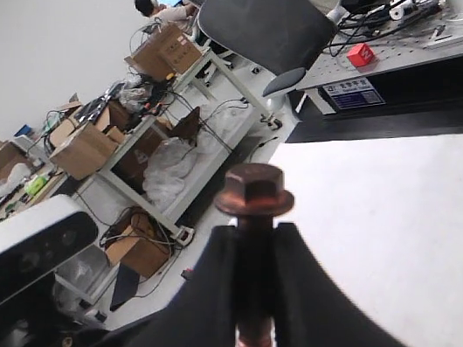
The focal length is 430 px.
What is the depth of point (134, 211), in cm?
239.6
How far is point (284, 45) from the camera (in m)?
1.42
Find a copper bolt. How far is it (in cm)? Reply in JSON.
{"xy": [253, 196], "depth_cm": 9.5}
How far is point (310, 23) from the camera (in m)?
1.44
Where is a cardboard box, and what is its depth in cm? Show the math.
Position in the image: (86, 149)
Edge pixels: (67, 172), (100, 131)
Apparent span = sqrt((100 - 67)**2 + (172 - 131)**2) = 53 px
Actual span ~ 27.5 cm
Depth = focal length * actual span / apparent span = 430 * 27.5 / 53 = 223.1 cm
